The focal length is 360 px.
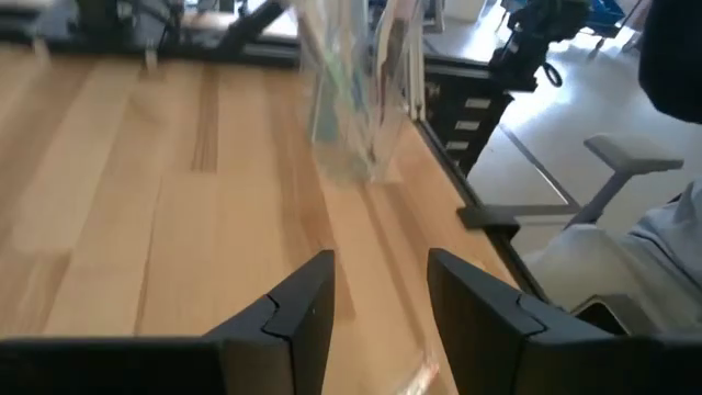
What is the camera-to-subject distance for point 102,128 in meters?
0.32

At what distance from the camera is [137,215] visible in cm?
26.2

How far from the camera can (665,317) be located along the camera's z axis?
0.57m

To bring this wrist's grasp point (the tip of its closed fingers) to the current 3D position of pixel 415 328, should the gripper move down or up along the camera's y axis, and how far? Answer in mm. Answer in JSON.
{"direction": "down", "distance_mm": 69}

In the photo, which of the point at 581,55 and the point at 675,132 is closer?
the point at 675,132

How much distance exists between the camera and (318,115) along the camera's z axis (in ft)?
1.12

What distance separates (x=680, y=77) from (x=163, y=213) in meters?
0.71

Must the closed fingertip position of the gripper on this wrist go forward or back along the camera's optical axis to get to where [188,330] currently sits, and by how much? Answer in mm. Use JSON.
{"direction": "forward", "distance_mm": 100}

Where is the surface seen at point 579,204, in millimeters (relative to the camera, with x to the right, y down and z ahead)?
(1255, 21, 1953)

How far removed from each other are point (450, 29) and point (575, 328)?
427.2 cm

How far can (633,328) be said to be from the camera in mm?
214

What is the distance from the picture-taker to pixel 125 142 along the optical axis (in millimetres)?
315

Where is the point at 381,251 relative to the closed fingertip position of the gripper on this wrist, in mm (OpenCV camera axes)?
(12, 22, 177)

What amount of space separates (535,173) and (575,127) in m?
0.97

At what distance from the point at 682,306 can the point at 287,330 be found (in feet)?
2.49

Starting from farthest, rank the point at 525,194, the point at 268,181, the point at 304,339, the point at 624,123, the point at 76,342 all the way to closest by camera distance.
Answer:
the point at 624,123 → the point at 525,194 → the point at 268,181 → the point at 304,339 → the point at 76,342

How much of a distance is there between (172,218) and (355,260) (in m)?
0.14

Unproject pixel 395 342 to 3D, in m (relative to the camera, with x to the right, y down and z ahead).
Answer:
(0.028, 0.093, 0.233)

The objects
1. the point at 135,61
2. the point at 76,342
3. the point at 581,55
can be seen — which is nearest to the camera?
the point at 76,342

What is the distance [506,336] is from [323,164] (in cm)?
29.9

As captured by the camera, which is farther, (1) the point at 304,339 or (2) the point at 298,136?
(2) the point at 298,136

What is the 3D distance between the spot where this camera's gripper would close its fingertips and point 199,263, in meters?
0.18

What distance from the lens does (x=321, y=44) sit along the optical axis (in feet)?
0.90

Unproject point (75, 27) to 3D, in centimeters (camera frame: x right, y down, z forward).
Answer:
(-31.6, -19.6, 39.9)

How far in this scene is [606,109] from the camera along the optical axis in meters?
3.19

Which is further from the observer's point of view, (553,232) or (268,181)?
(553,232)

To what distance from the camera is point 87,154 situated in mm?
294
